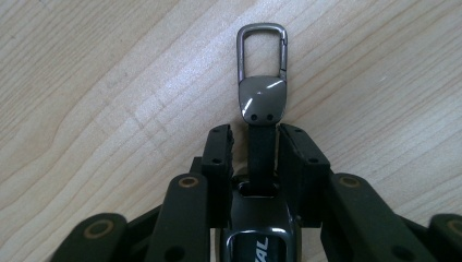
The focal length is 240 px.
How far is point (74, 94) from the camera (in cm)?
11.7
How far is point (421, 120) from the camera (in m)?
0.105
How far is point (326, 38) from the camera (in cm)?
10.1
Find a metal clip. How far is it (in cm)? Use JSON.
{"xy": [262, 88], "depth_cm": 8.7}
